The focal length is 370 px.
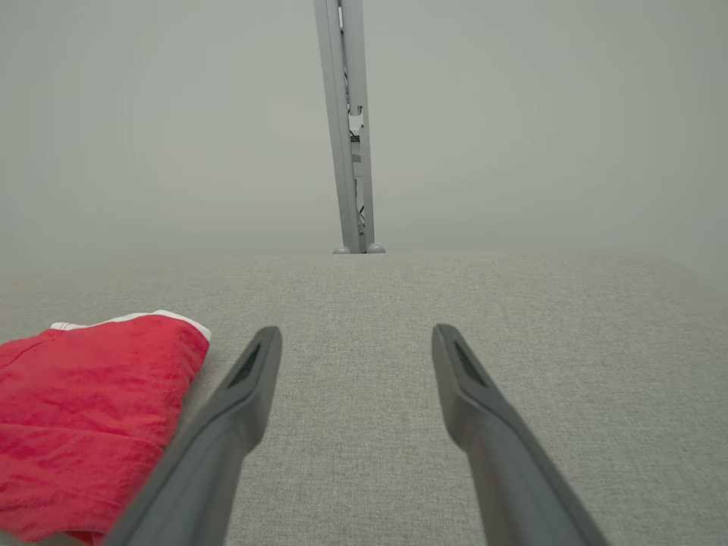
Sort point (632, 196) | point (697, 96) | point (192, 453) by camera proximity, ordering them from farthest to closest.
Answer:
point (632, 196)
point (697, 96)
point (192, 453)

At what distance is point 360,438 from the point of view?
9.23 inches

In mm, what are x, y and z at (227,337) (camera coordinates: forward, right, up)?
(333, -124, -58)

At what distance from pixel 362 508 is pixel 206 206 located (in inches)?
28.03

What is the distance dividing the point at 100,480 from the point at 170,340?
0.100m

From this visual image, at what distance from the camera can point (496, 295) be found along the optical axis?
0.375 m

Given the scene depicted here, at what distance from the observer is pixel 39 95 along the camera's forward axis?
682 millimetres

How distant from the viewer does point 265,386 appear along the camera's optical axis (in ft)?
0.279

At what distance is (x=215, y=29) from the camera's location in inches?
24.44

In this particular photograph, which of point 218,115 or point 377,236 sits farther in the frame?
point 377,236

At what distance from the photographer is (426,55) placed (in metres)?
0.628

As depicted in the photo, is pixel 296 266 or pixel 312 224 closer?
pixel 296 266

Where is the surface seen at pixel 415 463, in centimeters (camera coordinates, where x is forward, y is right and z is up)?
(21.8, 3.1, -11.5)

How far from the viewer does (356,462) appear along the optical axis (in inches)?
8.69

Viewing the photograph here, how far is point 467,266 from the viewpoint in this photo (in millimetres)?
446

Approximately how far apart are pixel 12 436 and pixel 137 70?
67.4 cm

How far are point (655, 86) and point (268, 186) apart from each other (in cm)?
67.7

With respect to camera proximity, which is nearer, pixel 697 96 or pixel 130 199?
pixel 697 96

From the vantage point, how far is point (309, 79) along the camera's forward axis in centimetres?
65.0

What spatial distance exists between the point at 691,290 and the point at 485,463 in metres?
0.443

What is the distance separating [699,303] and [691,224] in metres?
0.481

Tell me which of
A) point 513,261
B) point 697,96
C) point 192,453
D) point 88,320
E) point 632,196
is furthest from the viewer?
point 632,196

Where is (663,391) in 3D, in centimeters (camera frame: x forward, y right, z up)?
(26.1, 21.2, -8.4)
